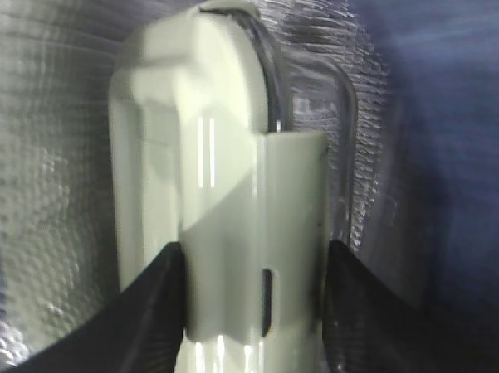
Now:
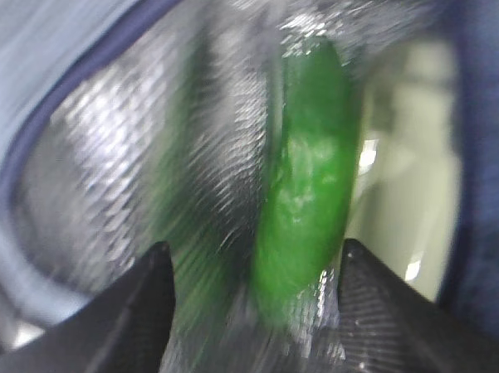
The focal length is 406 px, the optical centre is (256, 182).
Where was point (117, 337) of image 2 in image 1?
on the gripper
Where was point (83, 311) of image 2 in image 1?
on the gripper
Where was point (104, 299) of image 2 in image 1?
on the gripper
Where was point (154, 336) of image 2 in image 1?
on the gripper
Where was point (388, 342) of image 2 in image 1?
on the gripper
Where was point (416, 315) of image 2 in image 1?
on the gripper
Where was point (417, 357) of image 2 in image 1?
on the gripper
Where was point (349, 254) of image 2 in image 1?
on the gripper
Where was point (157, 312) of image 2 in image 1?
on the gripper
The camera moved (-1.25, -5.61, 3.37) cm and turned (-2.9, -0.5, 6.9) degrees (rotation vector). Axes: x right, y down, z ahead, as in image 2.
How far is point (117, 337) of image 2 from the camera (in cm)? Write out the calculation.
Match in image 1: it moves with the camera, so can't triangulate
Depth: about 7.2 cm
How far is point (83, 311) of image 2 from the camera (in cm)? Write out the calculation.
Match in image 1: it moves with the camera, so can't triangulate
Depth: about 8.1 cm
